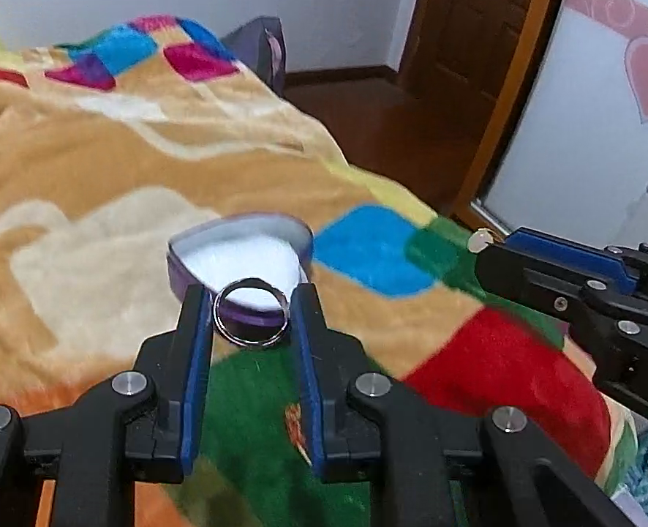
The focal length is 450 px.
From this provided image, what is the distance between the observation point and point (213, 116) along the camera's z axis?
624mm

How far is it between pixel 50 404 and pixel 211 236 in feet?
0.510

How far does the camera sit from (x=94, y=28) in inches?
46.47

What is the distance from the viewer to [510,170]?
1.237 meters

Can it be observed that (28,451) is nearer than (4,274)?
Yes

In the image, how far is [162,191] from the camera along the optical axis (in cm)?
35.0

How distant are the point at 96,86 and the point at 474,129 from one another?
1.694 metres

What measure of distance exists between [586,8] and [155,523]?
49.21 inches

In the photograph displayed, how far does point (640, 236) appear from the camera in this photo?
697mm

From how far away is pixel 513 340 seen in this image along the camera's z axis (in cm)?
30.3

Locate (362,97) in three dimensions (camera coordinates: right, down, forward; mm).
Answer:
(194, -766, 2007)

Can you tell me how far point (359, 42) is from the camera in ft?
6.493

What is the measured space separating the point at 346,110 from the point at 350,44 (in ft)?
1.249

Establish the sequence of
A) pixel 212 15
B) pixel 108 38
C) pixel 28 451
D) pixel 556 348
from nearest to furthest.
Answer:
pixel 28 451
pixel 556 348
pixel 108 38
pixel 212 15

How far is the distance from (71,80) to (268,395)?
2.145ft

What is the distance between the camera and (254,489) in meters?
0.204

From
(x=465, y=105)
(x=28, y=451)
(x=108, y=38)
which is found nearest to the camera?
(x=28, y=451)

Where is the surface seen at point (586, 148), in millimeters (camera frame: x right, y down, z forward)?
(704, -263, 1017)

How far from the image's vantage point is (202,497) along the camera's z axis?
7.55 inches

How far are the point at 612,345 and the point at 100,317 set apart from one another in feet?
0.882

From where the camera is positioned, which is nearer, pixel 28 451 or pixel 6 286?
pixel 28 451

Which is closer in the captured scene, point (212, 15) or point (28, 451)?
point (28, 451)

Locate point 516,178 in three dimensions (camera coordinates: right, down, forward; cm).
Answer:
(57.5, -22.7, 122.8)
